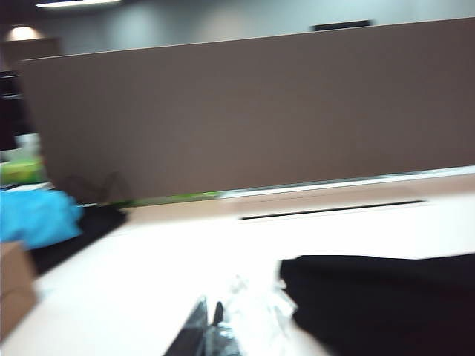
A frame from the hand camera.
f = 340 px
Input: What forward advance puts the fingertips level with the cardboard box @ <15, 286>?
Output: Approximately 24.0 centimeters
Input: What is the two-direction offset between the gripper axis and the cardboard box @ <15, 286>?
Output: Left by 28.1 centimeters; down by 24.6 centimeters
